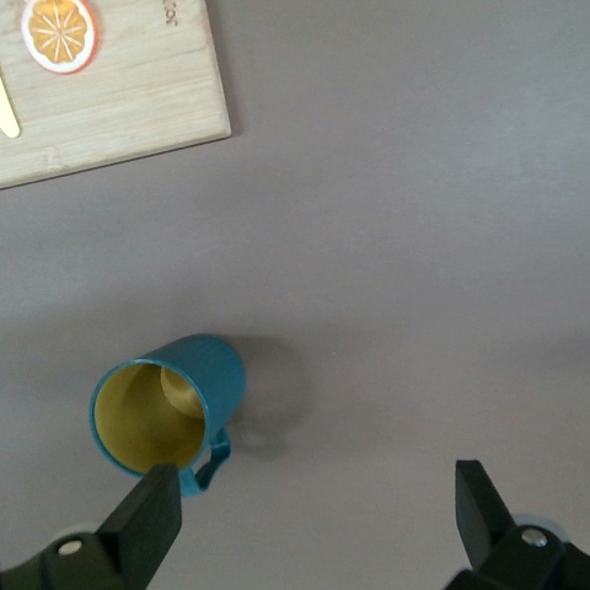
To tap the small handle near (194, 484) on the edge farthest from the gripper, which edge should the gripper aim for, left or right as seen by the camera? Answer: left
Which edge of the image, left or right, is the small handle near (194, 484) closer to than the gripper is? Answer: left
